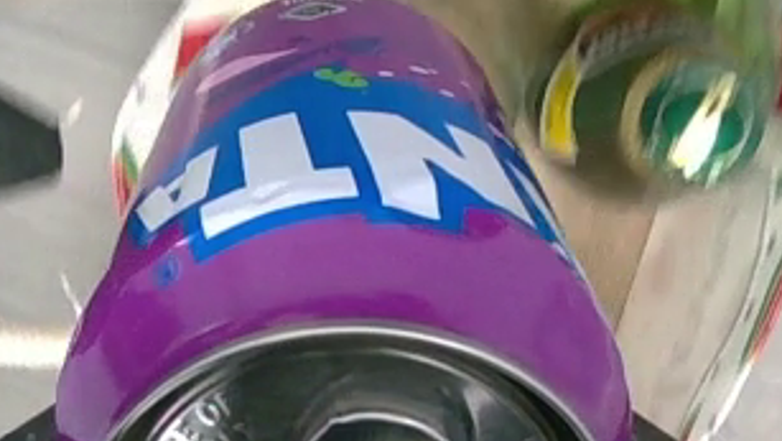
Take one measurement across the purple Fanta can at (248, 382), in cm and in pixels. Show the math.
Physical span ~ 5.7 cm
Endpoints: (58, 422), (597, 310)
Apparent span = sqrt((597 - 58)**2 + (422 - 310)**2) = 551 px
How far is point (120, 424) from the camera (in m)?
0.09
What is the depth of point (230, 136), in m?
0.12
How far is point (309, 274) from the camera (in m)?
0.09
